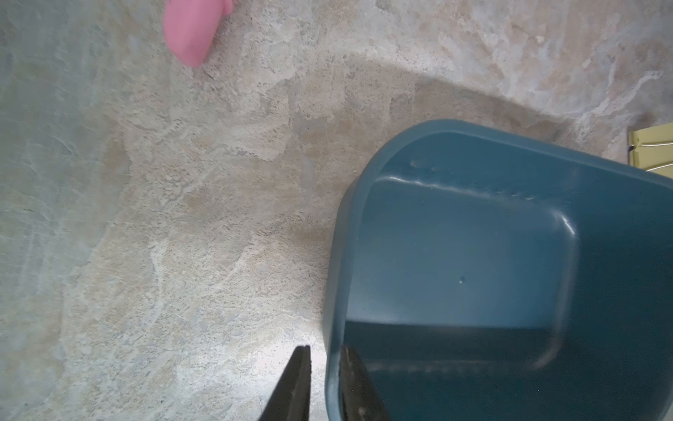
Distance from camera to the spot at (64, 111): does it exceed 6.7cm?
yep
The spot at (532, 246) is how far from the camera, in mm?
192mm
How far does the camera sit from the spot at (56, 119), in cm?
12.4cm
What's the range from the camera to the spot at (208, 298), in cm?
14.6cm
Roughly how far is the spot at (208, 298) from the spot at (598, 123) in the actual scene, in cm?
33.4cm
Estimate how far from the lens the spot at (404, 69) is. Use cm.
16.2cm
